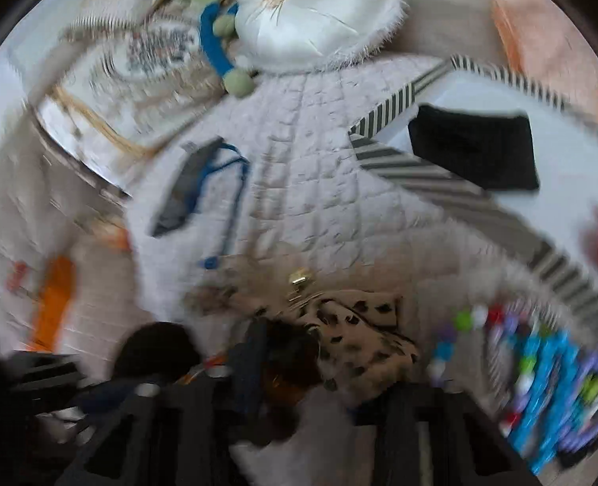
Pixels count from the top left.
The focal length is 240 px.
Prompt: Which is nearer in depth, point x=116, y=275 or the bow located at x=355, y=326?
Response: bow located at x=355, y=326

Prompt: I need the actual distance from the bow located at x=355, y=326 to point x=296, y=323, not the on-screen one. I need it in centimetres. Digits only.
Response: 2.8

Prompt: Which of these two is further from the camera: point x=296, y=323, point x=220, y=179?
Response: point x=220, y=179

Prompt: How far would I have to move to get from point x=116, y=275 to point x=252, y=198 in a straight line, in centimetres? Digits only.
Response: 45.4

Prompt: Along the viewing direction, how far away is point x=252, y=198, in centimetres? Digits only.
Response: 20.0

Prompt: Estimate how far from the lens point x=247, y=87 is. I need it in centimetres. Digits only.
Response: 40.6

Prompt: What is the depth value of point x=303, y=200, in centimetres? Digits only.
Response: 19.2

